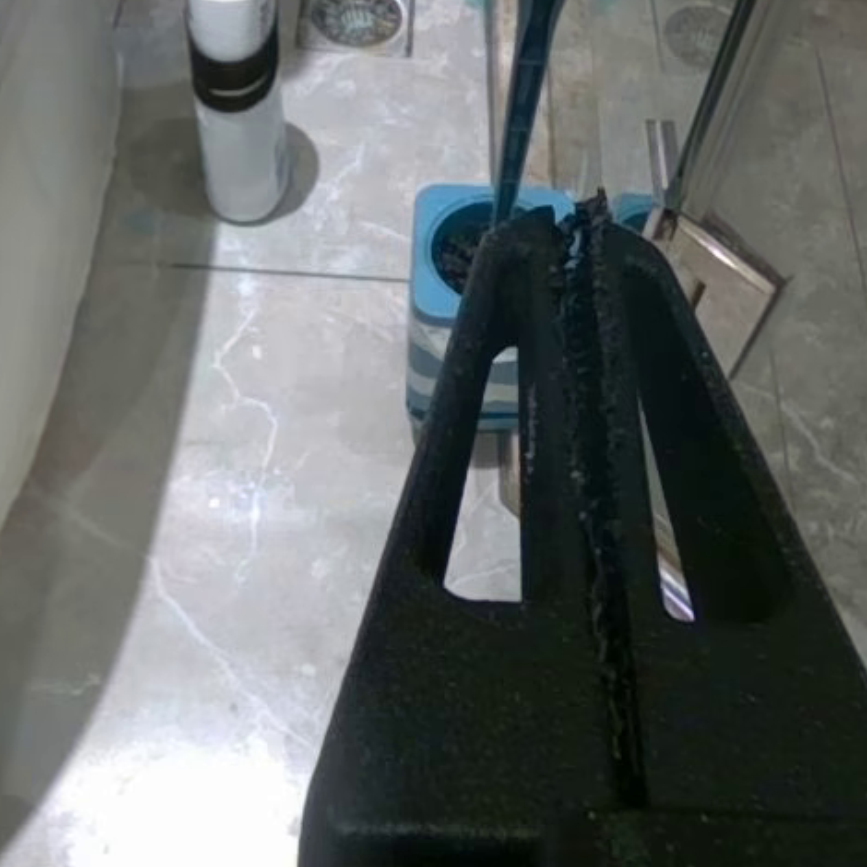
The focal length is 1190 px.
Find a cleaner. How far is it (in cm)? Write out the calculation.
Pixel: (235, 61)
Edges: (191, 56), (279, 48)
Apparent span = sqrt((279 - 191)^2 + (56 - 48)^2) = 88 px
Actual span ≈ 5.6 cm
Depth = focal length * actual span / apparent span = 1190 * 5.6 / 88 = 75.7 cm
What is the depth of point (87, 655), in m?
0.715
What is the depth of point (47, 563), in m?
0.743
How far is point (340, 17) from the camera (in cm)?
101.4
